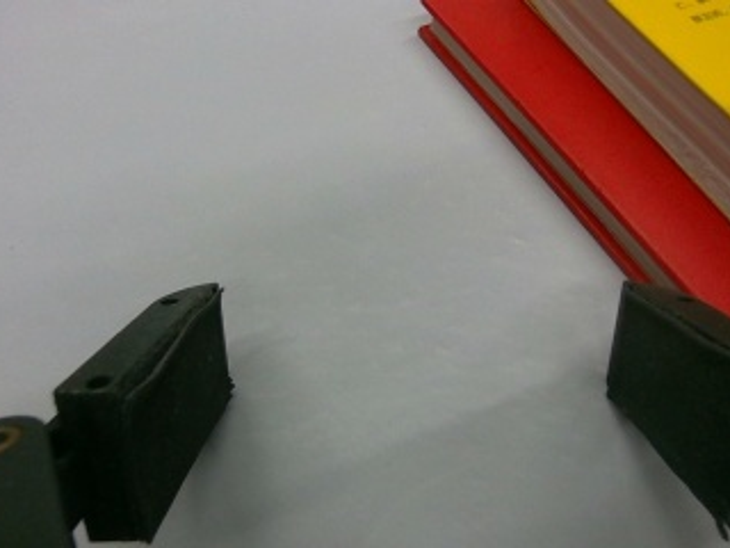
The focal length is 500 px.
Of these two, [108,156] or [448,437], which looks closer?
[448,437]

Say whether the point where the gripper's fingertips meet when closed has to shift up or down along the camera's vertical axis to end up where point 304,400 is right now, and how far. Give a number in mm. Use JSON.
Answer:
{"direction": "down", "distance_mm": 18}

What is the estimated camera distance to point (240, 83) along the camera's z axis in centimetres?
14.9

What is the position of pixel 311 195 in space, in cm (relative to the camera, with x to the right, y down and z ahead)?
(-1.4, -2.0, 12.7)

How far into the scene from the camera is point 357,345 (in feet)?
0.35

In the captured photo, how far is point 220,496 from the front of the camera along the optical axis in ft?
0.30

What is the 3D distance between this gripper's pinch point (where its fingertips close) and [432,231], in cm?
2.0

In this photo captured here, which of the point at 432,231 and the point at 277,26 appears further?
the point at 277,26

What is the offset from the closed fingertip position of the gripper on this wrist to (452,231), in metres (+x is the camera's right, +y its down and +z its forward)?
(0.009, -0.018, 0.007)

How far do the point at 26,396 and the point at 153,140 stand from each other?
7.2 cm

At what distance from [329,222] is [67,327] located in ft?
0.21

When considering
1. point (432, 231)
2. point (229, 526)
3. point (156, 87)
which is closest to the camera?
point (229, 526)

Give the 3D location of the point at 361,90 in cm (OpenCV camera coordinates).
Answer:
(-0.1, -5.4, 14.6)

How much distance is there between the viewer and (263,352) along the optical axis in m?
0.11

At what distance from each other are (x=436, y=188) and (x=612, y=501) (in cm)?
7.9

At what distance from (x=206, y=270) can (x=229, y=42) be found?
0.276ft

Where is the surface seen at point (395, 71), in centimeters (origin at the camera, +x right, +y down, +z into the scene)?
(0.9, -6.1, 14.9)

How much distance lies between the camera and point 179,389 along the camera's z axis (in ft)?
0.24

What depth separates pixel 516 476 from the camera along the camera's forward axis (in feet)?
0.30

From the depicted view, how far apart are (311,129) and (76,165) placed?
0.06 meters

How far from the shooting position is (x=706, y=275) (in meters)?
0.10

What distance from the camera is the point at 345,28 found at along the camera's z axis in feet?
0.53

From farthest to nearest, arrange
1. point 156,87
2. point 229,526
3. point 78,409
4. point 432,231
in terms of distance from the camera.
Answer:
point 156,87
point 432,231
point 229,526
point 78,409

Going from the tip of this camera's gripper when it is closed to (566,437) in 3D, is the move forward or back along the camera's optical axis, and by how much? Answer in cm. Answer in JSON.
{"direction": "back", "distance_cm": 1.8}

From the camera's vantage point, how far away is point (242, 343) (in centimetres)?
10.8

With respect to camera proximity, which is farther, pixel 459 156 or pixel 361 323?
pixel 459 156

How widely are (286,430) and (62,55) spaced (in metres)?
0.14
